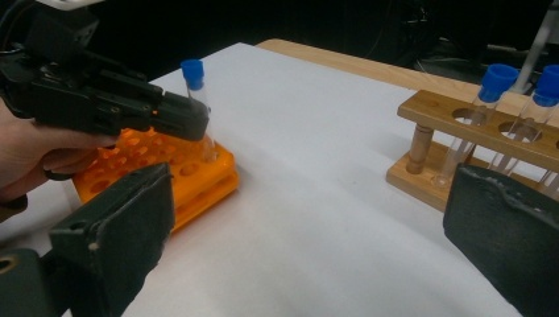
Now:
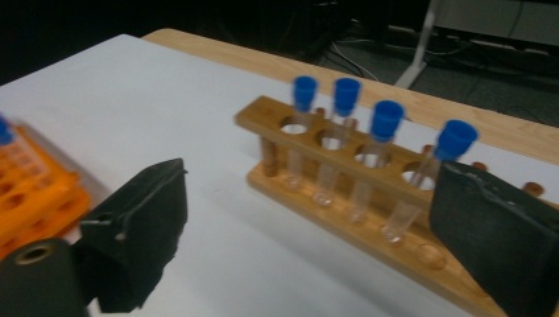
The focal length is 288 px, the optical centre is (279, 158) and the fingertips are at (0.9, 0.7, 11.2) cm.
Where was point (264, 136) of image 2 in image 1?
[428, 128]
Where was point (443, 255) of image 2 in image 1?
out of view
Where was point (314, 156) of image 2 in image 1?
[502, 147]
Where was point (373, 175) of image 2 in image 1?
out of view
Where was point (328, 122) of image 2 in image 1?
[511, 116]
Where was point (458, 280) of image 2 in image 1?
out of view
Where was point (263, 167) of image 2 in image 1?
[405, 163]
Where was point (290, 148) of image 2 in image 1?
[464, 140]
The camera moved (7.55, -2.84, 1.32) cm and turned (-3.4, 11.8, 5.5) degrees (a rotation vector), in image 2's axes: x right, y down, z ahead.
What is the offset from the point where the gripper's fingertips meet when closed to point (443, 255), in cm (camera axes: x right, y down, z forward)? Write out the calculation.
Same point in image 1: out of view, so can't triangulate
Estimated depth ≈ 20.6 cm
Right of the camera ≈ 11.9 cm
Down from the camera ≈ 7.1 cm
From the fingertips = (right, down, depth) - fingertips = (11.9, 7.1, 20.6) - (0.9, 0.7, 11.2) = (11.0, 6.4, 9.4) cm
Would the fingertips close on that exact spot? no
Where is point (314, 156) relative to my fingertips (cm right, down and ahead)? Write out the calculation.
Same point in image 1: (502, 147)
Lens distortion: small
Without the rotation = (502, 147) rotated by (3.4, -11.8, -5.5) degrees = (418, 116)
Parallax in x = 418 - 314 = 104 px
Pixels from centre = 418 - 279 = 139 px
Depth = (focal length · move right - pixels from centre · move ahead) / parallax = (288 · 7.55 - 139 · 1.32) / 104 = (2174.4 - 183.48) / 104 = 1990.92 / 104 = 19.1 cm
Right of the camera = (x - centre x) · depth / focal length = (314 - 279) · 19.1 / 288 = 2.3 cm
Down from the camera = (y - centre y) · depth / focal length = (156 - 158) · 19.1 / 288 = -0.1 cm
From the fingertips = (right, down, depth) - fingertips = (2.3, -0.1, 19.1) - (0.9, 0.7, 11.2) = (1.4, -0.8, 7.9) cm
Would the fingertips close on that exact spot? no
